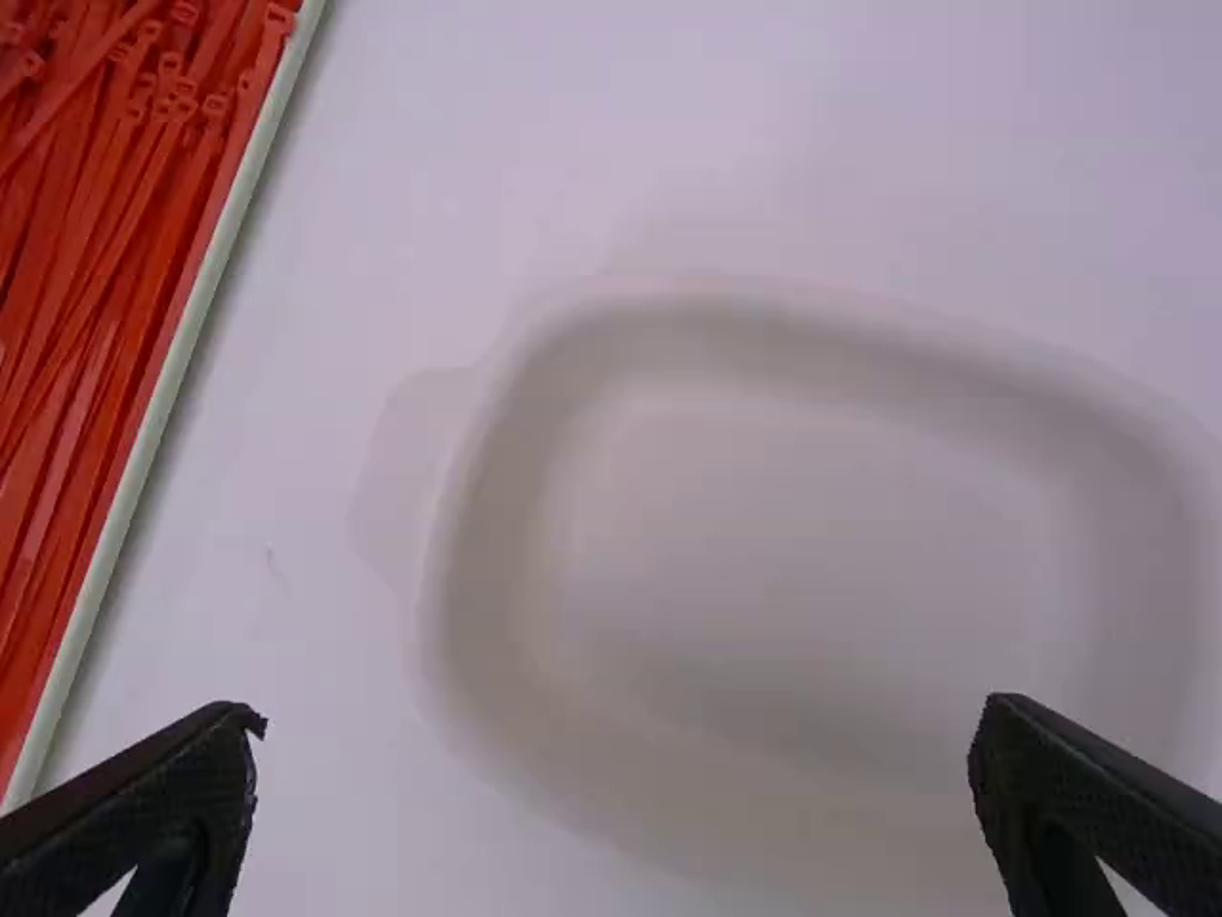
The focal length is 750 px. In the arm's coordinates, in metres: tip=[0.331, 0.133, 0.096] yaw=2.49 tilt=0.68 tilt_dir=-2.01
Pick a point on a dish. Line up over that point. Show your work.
Dish: pixel (802, 554)
Spot straight below the gripper: (693, 674)
Error right in the image ≈ 0.033 m
Error up in the image ≈ 0.035 m
Image right, in the arm's axes = (cos(yaw), sin(yaw)) = (cos(2.49), sin(2.49)) = (-0.795, 0.606)
Image up, in the arm's axes = (-sin(yaw), cos(yaw)) = (-0.606, -0.795)
Move = error right × image right + error up × image up = 0.033 × (-0.795, 0.606) + 0.035 × (-0.606, -0.795) = (-0.047, -0.008) m
New position = tip + move = (0.331, 0.133) + (-0.047, -0.008) = (0.284, 0.125) m
Length of the move = √((-0.047)² + (-0.008)²) = 0.048 m
Lined up before the move (within 0.02 m)? 0.048 ≥ 0.02, so no
